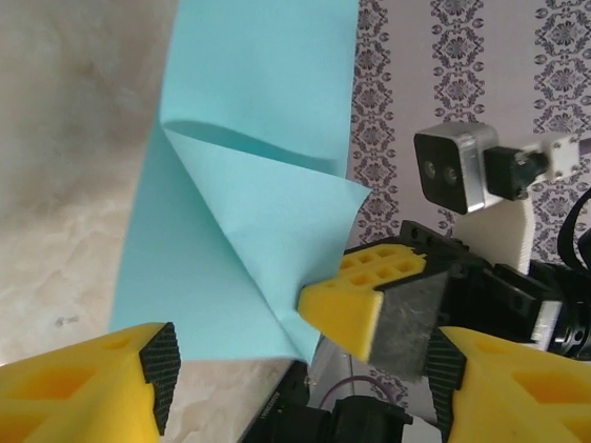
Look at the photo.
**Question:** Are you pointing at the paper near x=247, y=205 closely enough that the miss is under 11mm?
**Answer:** No

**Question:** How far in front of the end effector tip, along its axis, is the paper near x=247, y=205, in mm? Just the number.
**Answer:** 89

